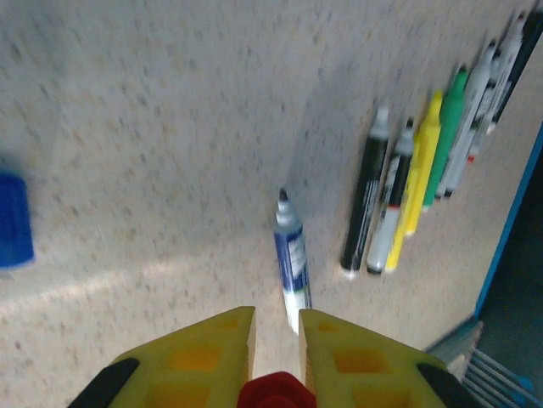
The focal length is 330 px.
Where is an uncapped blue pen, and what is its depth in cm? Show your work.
Location: (290, 260)
Edge pixels: (278, 262), (306, 258)
Span in the image = √((306 - 278)² + (262 - 258)²) = 28 px
Actual span ≈ 1.8 cm
Depth = focal length × actual span / span in the image = 330 × 1.8 / 28 = 21.2 cm
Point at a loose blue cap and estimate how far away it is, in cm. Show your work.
Location: (13, 221)
Edge pixels: (16, 176), (16, 265)
Span in the image = 265 - 176 = 89 px
Actual span ≈ 3.4 cm
Depth = focal length × actual span / span in the image = 330 × 3.4 / 89 = 12.6 cm
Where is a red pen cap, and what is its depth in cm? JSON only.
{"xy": [276, 392], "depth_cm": 6.8}
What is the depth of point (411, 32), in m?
0.22
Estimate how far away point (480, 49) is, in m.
0.28
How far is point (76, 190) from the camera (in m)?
0.14
